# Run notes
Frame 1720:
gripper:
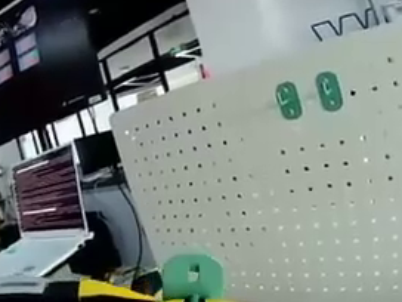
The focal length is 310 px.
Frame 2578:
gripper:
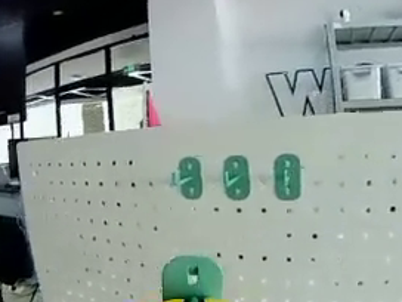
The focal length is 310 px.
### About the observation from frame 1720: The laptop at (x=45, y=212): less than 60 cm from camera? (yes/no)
No

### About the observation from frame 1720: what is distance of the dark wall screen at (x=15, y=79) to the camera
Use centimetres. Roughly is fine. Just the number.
67

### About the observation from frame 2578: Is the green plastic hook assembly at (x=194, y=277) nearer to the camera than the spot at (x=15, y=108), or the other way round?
green plastic hook assembly at (x=194, y=277)

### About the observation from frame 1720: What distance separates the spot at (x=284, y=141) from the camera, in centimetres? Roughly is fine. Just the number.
37

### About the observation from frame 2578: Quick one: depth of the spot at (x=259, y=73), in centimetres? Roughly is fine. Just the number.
277

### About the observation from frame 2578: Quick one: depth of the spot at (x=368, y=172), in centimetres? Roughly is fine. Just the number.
26

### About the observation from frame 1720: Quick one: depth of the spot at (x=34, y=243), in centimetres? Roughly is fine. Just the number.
78

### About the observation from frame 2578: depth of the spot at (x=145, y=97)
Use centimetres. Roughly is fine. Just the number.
284

